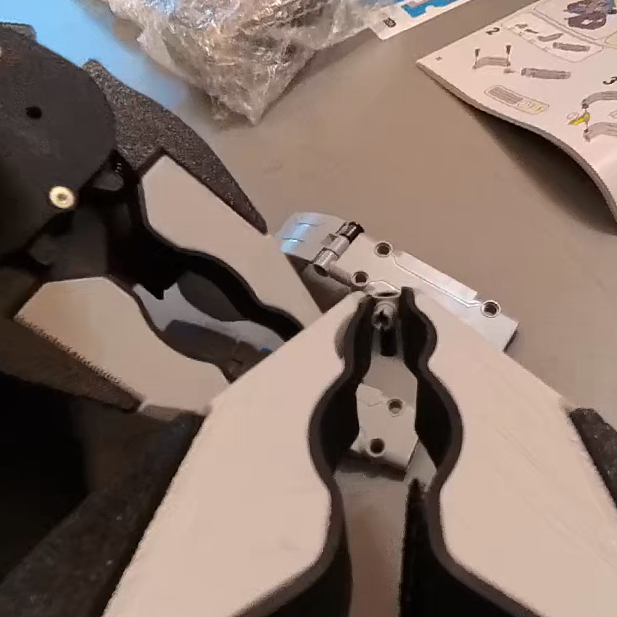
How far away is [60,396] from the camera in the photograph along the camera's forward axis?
0.267 metres

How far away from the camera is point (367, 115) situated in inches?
13.21

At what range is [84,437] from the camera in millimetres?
253

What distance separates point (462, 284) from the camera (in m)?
0.241

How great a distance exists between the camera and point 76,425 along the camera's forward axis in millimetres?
259

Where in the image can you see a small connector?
(383, 315)

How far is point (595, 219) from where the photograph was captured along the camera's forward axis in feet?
0.781
